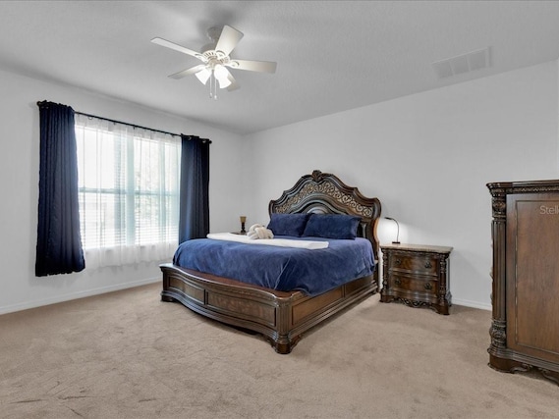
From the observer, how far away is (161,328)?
2863 millimetres

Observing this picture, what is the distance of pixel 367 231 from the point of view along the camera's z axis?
424 cm

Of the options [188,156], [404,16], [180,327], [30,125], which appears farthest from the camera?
[188,156]

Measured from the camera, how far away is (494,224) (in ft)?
7.21

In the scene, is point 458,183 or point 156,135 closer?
point 458,183

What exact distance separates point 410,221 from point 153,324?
10.7 ft

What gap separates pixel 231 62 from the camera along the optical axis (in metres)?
2.61

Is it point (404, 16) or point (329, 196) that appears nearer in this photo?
point (404, 16)

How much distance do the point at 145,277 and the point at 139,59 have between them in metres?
3.00

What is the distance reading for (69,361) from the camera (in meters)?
2.23

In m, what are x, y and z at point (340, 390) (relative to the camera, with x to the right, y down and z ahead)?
(0.38, 1.13, 1.92)

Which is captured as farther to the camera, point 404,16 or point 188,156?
point 188,156

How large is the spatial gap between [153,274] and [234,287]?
243 centimetres

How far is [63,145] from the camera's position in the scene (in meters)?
3.58

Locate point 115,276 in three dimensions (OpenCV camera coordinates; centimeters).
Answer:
(-226, 92, 419)

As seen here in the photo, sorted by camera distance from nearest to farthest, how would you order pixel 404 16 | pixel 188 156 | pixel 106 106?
pixel 404 16
pixel 106 106
pixel 188 156

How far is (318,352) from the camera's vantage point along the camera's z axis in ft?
7.88

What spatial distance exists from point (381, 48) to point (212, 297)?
284 centimetres

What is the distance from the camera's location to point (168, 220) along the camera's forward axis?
4.78 m

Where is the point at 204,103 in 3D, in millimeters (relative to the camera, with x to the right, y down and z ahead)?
(-1044, -1481, 4274)

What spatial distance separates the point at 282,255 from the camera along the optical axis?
2.70 metres

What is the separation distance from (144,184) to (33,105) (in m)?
1.54

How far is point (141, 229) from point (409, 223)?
371 centimetres
